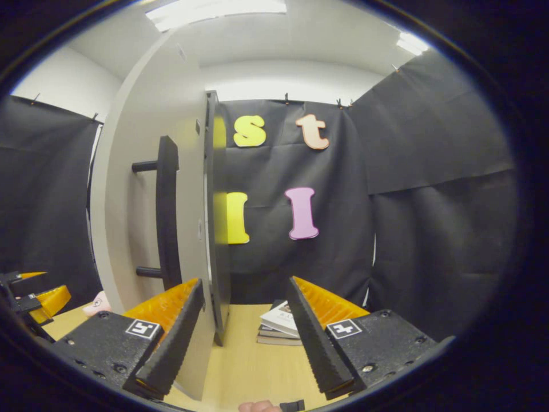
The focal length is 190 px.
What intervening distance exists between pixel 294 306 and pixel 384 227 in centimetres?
95.4

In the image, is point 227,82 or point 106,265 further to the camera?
point 227,82

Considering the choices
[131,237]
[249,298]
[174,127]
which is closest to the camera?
[131,237]

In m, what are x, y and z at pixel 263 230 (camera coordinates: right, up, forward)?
(-0.053, -0.143, 0.946)

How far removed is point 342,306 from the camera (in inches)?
3.63

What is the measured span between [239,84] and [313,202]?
1.006 m

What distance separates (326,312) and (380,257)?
1.018 metres

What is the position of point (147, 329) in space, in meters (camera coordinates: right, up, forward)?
(-0.055, -0.066, 0.051)

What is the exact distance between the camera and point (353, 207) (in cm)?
95.6

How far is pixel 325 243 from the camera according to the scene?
94.5 centimetres

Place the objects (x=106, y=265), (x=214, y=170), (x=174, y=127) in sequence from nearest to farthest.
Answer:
(x=106, y=265) → (x=174, y=127) → (x=214, y=170)

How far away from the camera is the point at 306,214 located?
94.0cm

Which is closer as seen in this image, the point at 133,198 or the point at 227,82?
the point at 133,198

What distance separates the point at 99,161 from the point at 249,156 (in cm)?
94.7

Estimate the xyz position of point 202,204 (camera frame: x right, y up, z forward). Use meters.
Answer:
(-0.171, 0.004, 0.411)

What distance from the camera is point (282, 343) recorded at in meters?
0.516

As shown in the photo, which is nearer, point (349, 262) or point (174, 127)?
point (174, 127)

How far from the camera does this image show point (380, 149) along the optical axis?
82.5cm

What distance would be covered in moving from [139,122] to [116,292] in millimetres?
151

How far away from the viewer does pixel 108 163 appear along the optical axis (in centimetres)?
7.5

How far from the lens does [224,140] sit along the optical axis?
0.704 meters

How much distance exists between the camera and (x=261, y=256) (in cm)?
93.2

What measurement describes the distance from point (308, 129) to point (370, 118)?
38.6 cm
